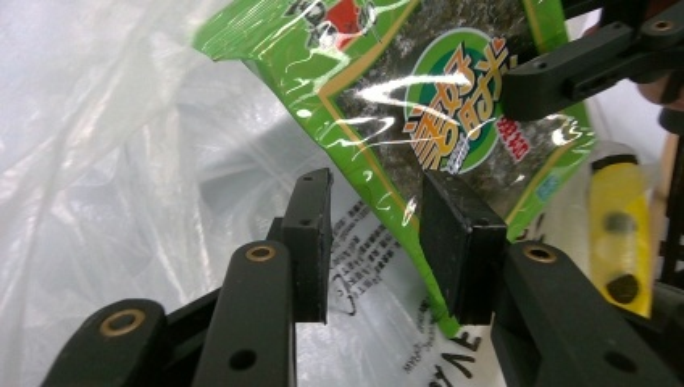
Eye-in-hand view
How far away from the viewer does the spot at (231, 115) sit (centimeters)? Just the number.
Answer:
16.1
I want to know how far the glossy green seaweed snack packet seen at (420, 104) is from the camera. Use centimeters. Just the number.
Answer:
13.0
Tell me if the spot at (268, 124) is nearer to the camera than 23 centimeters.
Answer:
Yep
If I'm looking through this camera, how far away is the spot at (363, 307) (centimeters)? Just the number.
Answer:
14.5
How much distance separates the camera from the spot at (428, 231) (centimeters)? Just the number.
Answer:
10.0
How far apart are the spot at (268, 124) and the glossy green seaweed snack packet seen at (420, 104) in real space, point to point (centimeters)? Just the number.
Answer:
7.3
